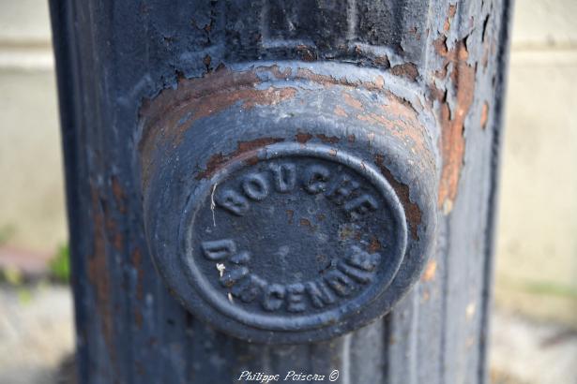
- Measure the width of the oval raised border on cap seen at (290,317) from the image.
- 4.3 inches
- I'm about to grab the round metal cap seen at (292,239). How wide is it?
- 4.3 inches
